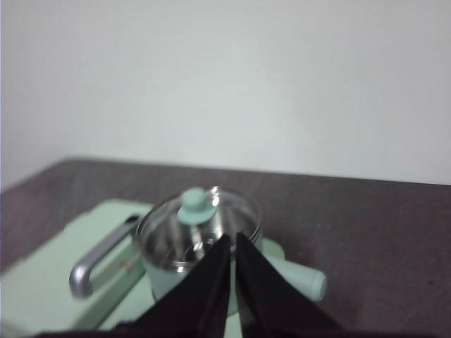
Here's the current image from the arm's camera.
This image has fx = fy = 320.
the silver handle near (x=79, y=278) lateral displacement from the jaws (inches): left: 7
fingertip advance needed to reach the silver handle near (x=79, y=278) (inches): 8
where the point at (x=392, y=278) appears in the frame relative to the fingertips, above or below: below
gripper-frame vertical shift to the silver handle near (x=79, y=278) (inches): down: 7
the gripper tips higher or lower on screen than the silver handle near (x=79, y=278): higher
